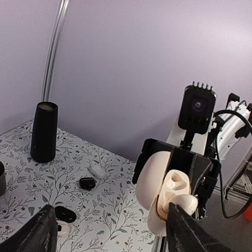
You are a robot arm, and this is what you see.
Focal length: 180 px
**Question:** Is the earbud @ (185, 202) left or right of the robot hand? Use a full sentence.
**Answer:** To bring the tool in line with the earbud @ (185, 202), nudge it right.

